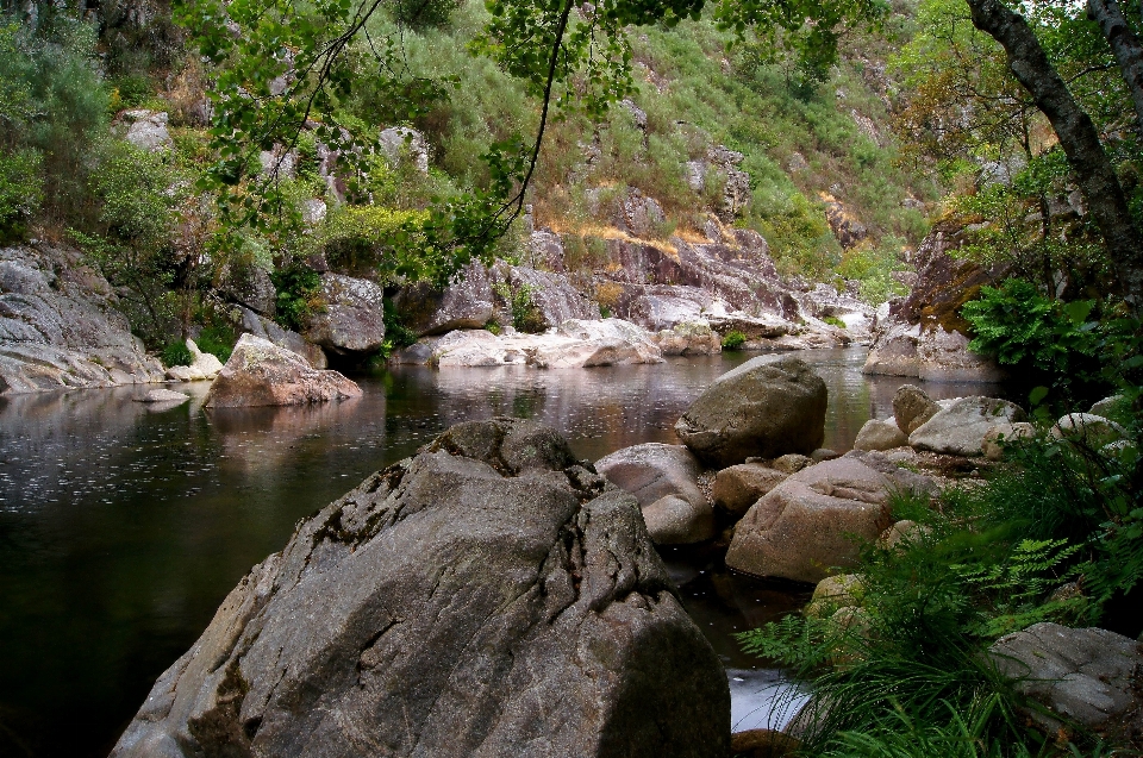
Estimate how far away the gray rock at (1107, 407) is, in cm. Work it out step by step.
Endpoints: (1088, 412), (1122, 395)
Physical size ≈ 34.3 cm
Size in the image = √((1122 − 1088)² + (412 − 395)²) = 38 px
Focal length ≈ 750 px
Depth = focal length × physical size / size in the image = 750 × 34.3 / 38 = 677.0 cm
